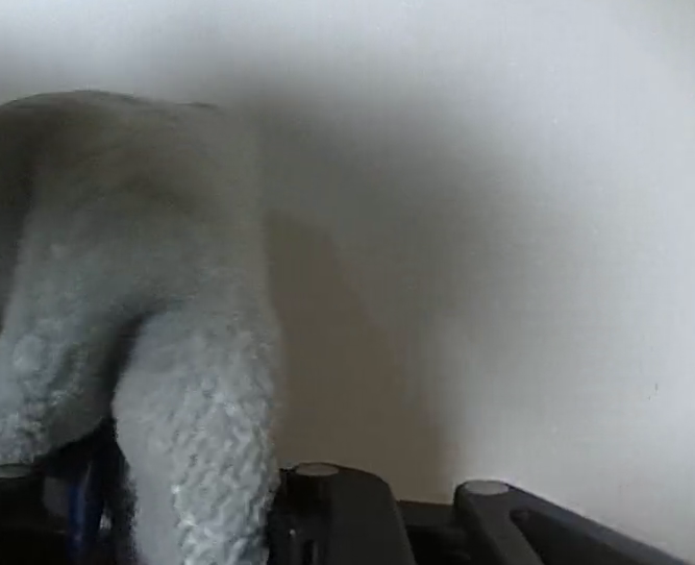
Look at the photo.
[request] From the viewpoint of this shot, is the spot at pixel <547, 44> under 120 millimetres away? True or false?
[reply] False.
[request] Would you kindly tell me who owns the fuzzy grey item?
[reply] I'm afraid I can't tell who owns it from the photo.
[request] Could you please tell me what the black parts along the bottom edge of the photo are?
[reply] Parts of the gripper
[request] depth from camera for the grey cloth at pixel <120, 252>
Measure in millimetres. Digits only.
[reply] 105
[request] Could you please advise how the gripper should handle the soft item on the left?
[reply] Grip it firmly by a thick fold and lift it slowly so that it doesn't slip or snag.
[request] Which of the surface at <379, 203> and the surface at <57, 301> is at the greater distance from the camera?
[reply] surface at <379, 203>
